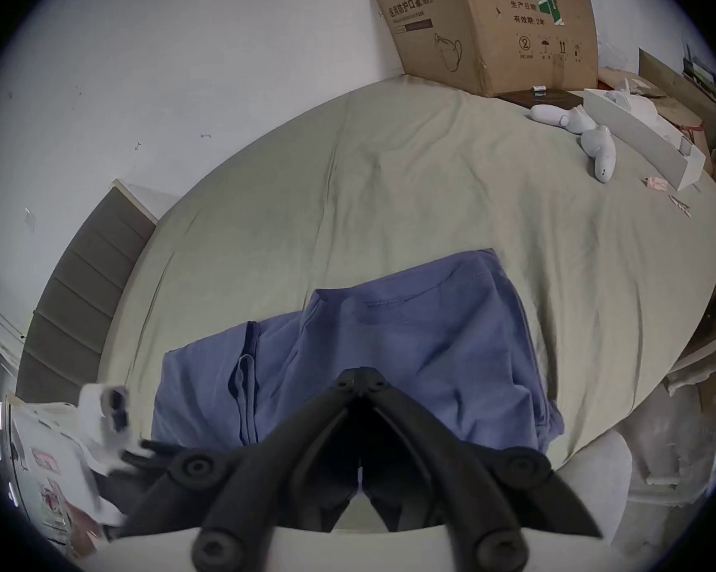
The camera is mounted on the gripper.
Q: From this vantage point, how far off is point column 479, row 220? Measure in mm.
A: 219
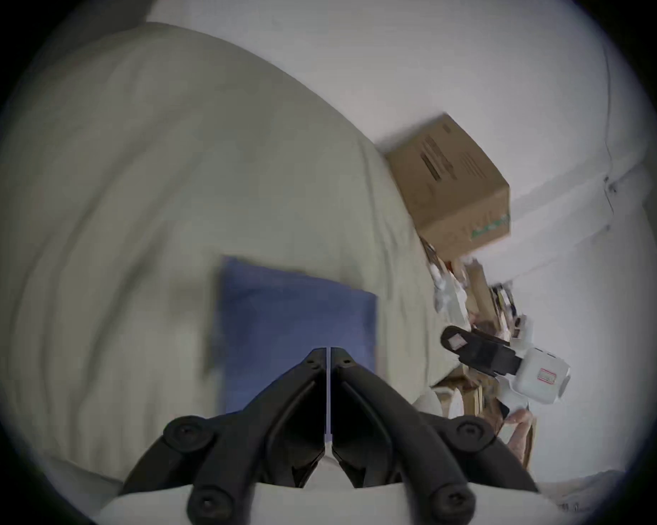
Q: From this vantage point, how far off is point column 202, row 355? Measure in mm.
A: 139
